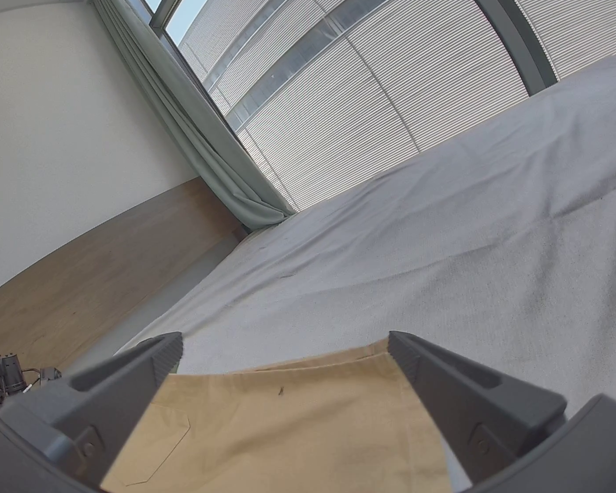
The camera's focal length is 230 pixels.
- Camera distance of pixel (x=235, y=401)?
A: 223 millimeters B: 399 millimeters C: 124 millimeters D: 70 millimeters
- A
- Give me the depth of pixel (x=454, y=203).
A: 635 millimeters B: 198 millimeters C: 354 millimeters
- C
- Given 220 millimeters, is pixel (x=381, y=212) nearer the camera than that?
A: Yes B: No
- B
- Which is farther out, pixel (x=333, y=270) or pixel (x=208, y=120)?
A: pixel (x=333, y=270) B: pixel (x=208, y=120)
- B
- Which one's nearer, pixel (x=110, y=262) or pixel (x=317, y=191)?
A: pixel (x=317, y=191) B: pixel (x=110, y=262)
- B
